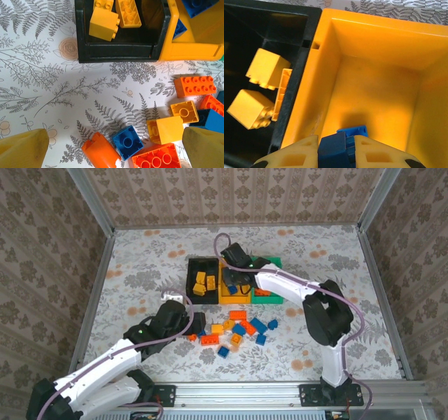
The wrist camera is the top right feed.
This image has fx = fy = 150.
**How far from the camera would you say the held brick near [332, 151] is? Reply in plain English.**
7.3 cm from the camera.

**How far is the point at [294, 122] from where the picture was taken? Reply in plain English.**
11.5 cm from the camera.

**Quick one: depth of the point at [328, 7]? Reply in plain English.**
Around 21.8 cm.

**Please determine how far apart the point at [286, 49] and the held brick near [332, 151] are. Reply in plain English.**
Roughly 17.8 cm in a straight line.

